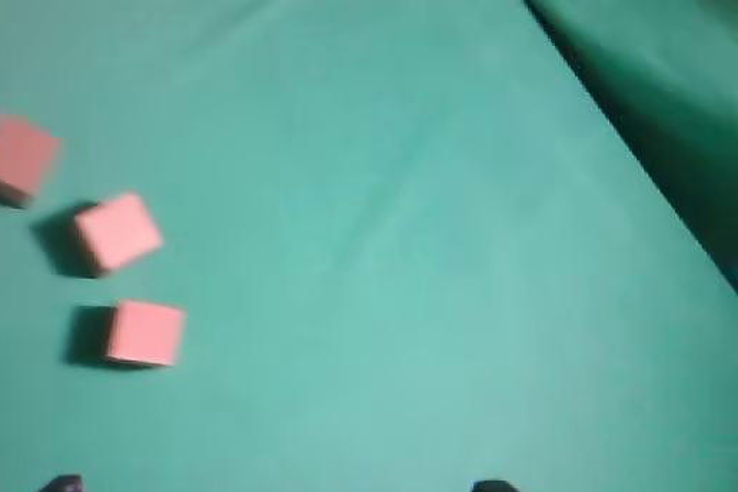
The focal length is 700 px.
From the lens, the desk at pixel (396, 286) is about 43.6 cm away.
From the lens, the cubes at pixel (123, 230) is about 35.3 cm away.
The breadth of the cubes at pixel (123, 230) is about 3.7 cm.
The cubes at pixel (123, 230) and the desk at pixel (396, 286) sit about 17.4 cm from each other.
